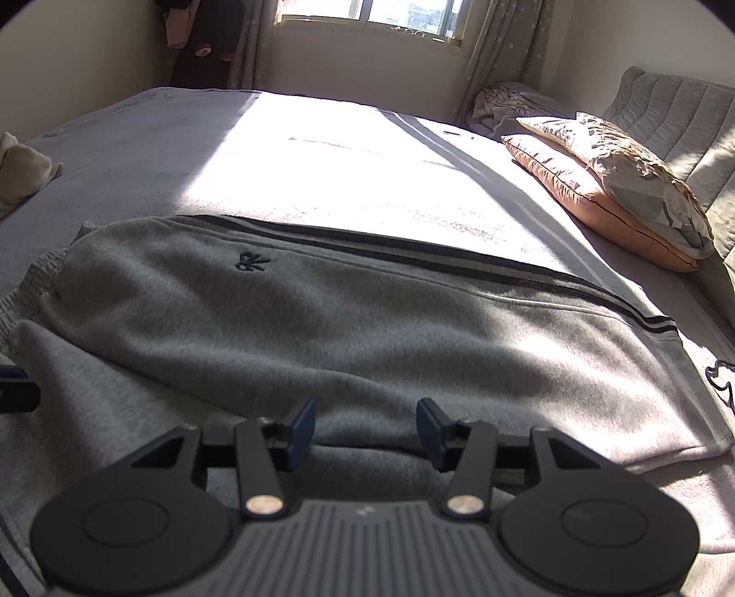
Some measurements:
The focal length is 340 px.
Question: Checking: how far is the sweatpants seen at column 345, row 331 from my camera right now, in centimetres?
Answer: roughly 24.5 cm

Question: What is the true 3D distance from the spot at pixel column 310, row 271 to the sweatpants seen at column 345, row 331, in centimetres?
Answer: roughly 5.8 cm

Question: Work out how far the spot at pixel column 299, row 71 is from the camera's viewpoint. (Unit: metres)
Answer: roughly 1.832 m

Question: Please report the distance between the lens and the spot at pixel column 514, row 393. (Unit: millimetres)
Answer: roughly 231 mm

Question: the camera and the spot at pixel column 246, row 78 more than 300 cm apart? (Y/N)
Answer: N

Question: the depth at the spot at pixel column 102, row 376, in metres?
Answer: roughly 0.156 m

